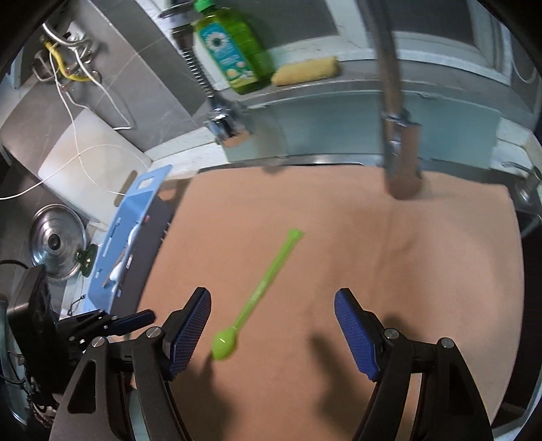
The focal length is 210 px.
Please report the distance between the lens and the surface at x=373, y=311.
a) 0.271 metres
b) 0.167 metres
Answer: b
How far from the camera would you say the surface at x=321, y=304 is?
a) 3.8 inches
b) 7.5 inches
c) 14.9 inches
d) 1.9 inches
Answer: b
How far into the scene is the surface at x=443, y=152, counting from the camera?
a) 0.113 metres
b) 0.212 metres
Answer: b
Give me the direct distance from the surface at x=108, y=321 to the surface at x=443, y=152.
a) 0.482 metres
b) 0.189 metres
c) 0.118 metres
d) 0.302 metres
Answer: a
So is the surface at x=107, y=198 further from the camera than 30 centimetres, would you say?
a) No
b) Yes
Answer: b
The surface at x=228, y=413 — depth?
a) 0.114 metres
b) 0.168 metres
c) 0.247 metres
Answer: b
